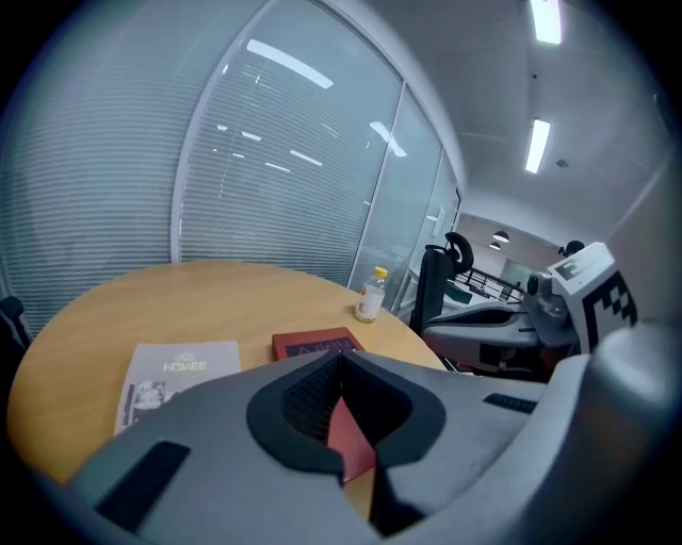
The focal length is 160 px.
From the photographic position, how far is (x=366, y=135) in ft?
2.752

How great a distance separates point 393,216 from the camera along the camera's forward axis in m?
1.370

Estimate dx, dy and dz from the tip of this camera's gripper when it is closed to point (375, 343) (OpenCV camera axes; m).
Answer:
(0.084, 0.129, 0.281)

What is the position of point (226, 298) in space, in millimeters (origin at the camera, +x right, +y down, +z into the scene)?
(-316, 72, 393)

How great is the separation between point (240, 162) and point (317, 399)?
2.605ft

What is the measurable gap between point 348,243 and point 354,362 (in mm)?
1076

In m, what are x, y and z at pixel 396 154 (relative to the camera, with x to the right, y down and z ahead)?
(0.458, -0.951, 1.086)

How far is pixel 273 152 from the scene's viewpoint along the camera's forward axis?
0.587 m

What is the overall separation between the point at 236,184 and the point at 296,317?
59.6 cm

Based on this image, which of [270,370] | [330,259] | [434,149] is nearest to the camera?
[270,370]

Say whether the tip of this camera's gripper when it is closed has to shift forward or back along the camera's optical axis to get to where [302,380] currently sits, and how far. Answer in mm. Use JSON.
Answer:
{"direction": "back", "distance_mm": 44}

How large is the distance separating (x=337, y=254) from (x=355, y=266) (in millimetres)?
238

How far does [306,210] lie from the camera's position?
0.817 m

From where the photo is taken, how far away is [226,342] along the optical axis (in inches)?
8.81

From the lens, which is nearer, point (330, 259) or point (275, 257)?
point (275, 257)

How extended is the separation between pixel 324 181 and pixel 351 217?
31.1 centimetres

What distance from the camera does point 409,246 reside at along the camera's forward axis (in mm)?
1840

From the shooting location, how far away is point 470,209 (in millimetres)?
2921

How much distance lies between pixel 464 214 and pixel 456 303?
138.48 inches

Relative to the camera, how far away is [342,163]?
2.727 feet

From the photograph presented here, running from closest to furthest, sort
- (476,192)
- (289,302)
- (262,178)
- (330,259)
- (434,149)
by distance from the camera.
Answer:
(289,302) → (262,178) → (330,259) → (434,149) → (476,192)

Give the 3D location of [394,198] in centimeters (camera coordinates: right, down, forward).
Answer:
(47.1, -64.2, 127.5)

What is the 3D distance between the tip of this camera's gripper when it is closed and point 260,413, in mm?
77

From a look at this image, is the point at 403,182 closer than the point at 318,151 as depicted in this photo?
No

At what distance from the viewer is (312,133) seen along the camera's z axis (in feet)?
2.130

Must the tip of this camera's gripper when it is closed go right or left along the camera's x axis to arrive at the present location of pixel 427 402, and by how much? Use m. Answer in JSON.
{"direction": "right", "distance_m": 0.023}

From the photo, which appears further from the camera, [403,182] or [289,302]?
[403,182]
